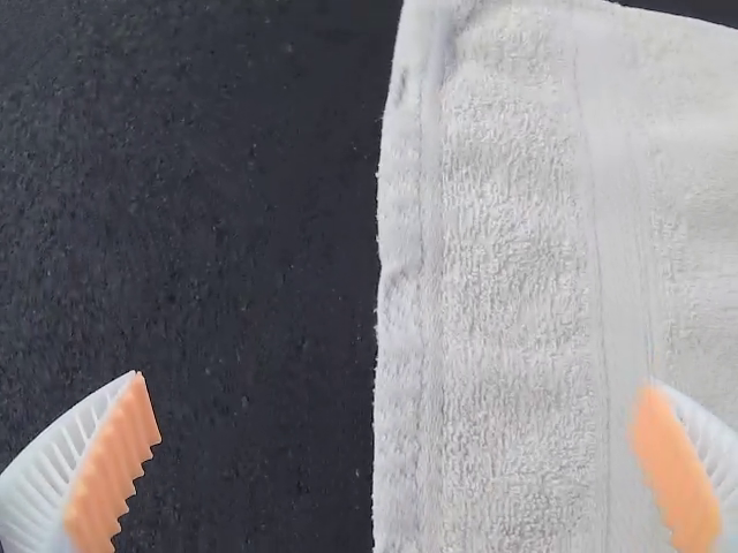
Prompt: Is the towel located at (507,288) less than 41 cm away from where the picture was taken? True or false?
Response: True.

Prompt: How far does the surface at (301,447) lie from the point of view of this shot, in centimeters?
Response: 17.5 cm.

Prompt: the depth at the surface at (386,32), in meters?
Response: 0.221 m.

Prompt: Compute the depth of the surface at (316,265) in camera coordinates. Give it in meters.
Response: 0.192 m.

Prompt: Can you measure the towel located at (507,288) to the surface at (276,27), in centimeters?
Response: 13.1 cm.

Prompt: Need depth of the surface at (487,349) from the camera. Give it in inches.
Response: 7.2 in.

